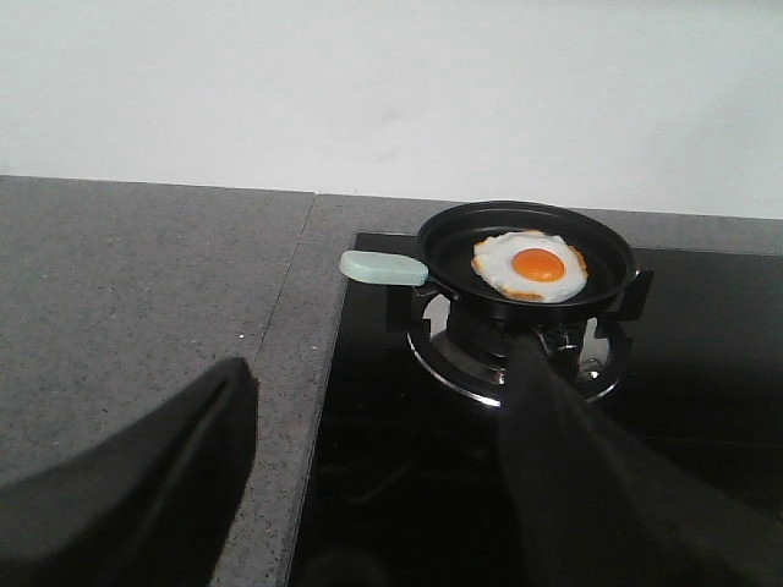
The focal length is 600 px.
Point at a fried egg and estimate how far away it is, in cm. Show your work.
Pixel: (531, 265)
Edges: (472, 260), (586, 270)
Size in pixels = sqrt((586 - 472)**2 + (270 - 260)**2) = 114 px
Physical size ~ 8.8 cm
Distance from the camera = focal length * physical size / size in pixels = 600 * 8.8 / 114 = 46.3 cm
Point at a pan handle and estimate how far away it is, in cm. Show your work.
Pixel: (362, 265)
Edges: (339, 264), (428, 273)
Size in pixels = sqrt((428 - 339)**2 + (273 - 264)**2) = 89 px
Physical size ~ 6.1 cm
Distance from the camera = focal length * physical size / size in pixels = 600 * 6.1 / 89 = 41.1 cm
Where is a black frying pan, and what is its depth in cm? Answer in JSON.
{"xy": [449, 235], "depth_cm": 50.4}
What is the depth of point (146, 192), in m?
0.73
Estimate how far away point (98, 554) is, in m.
0.07
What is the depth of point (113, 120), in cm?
70.6
